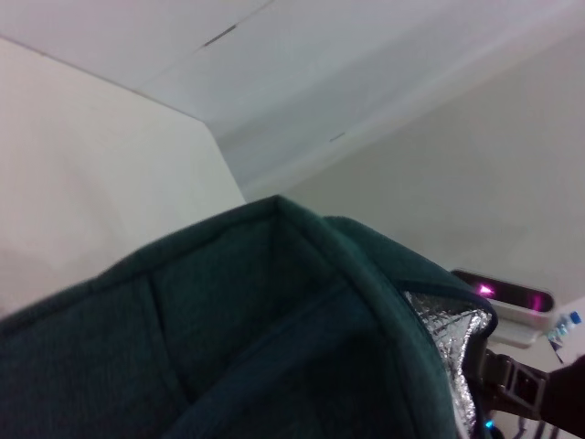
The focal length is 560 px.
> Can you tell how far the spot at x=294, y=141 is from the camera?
Depth: 115.1 cm.
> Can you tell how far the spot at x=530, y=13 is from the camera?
Depth: 105.0 cm.
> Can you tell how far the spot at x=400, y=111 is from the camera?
Depth: 133.0 cm.
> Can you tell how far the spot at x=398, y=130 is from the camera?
Depth: 152.1 cm.
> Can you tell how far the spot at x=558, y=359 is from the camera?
Depth: 148.5 cm.
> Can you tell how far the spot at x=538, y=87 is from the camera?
Depth: 146.9 cm.
